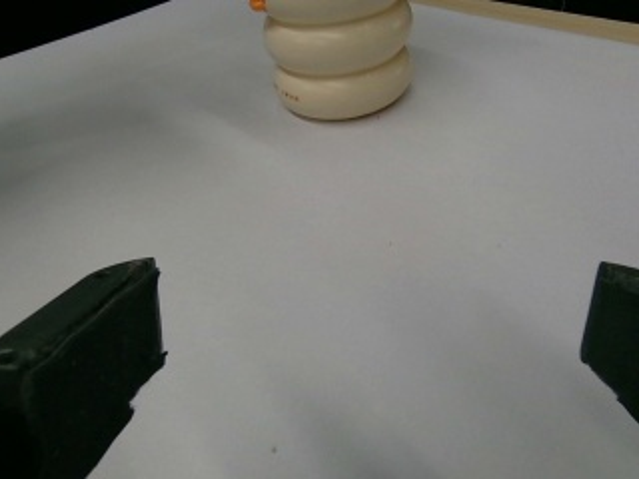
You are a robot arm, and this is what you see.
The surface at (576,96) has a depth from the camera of 28.6 cm.
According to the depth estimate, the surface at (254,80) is 37.7 cm from the camera.
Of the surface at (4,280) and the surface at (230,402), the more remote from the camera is the surface at (4,280).
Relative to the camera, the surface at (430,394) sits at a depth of 16.1 cm.
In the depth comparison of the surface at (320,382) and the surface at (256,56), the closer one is the surface at (320,382).
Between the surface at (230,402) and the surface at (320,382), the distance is 3.6 cm.
